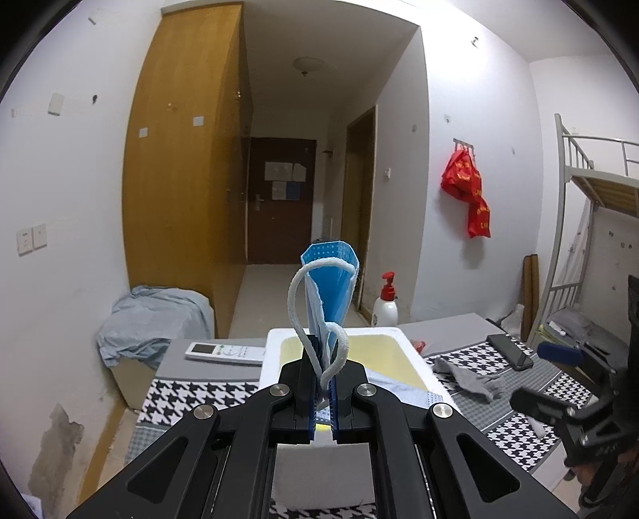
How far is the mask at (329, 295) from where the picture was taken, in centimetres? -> about 8.8 cm
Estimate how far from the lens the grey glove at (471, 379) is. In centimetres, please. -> about 41.3 cm
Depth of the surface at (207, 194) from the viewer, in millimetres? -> about 1196 mm
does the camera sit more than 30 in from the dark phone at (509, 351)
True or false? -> false
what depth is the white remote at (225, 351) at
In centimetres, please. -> about 47.6 cm
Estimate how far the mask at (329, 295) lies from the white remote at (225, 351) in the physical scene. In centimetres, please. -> about 46.4 cm
